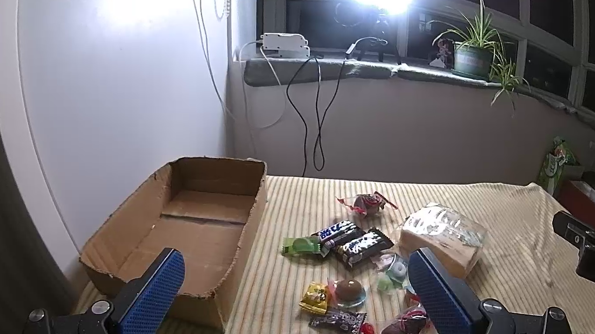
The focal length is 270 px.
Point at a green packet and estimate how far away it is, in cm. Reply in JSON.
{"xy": [293, 245], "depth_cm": 32.7}
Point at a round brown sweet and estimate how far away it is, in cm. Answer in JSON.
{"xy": [349, 290], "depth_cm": 25.7}
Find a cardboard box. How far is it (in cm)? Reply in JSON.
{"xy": [204, 208], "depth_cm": 39.7}
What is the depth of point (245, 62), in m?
0.718
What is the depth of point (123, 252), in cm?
28.0
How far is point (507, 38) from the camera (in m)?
1.168
